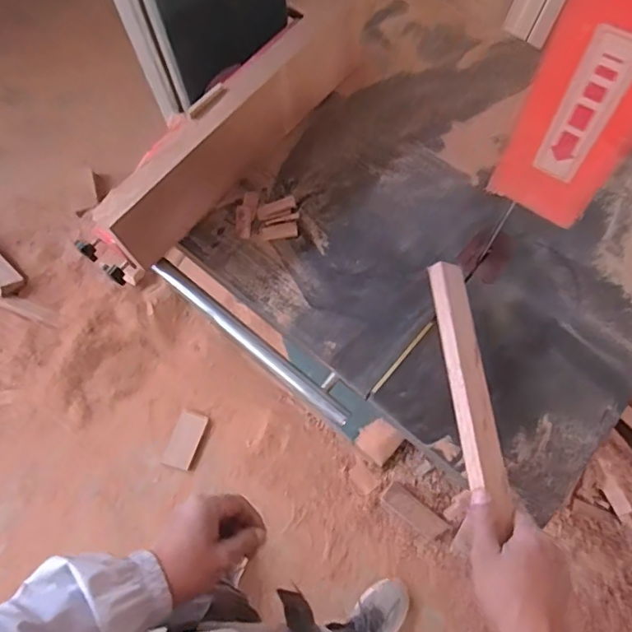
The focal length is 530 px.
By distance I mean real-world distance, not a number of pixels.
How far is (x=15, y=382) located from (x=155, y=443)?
1.400ft

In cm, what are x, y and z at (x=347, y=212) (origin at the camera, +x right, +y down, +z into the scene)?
(4.2, -13.5, 69.1)

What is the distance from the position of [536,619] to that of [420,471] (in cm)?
94.9

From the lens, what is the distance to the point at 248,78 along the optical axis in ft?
2.046

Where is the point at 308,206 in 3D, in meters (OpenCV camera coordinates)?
(-0.010, -0.142, 0.689)

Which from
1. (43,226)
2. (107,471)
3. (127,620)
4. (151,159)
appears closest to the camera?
(127,620)

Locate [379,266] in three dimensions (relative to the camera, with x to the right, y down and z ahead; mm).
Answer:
(81, -63, 669)

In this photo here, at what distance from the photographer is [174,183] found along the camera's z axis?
0.598 meters

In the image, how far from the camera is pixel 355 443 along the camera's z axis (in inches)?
54.21

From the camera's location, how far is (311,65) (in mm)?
666

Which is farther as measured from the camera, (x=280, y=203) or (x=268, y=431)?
(x=268, y=431)

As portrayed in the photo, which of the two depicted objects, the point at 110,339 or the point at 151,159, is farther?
the point at 110,339

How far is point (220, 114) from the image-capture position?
603 millimetres

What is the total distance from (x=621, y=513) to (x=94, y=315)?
58.42 inches

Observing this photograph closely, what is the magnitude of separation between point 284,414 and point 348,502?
28.0 centimetres

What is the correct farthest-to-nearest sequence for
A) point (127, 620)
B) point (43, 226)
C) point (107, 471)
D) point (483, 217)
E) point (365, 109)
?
point (43, 226) > point (107, 471) > point (365, 109) > point (483, 217) > point (127, 620)

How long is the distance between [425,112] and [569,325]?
36.6 cm

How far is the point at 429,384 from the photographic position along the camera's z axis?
608 millimetres

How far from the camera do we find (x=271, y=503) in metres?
1.370

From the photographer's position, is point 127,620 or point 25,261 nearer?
point 127,620

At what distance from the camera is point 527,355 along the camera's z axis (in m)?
0.615

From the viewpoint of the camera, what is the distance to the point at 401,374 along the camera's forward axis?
0.616 m

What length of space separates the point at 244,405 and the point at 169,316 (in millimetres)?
341
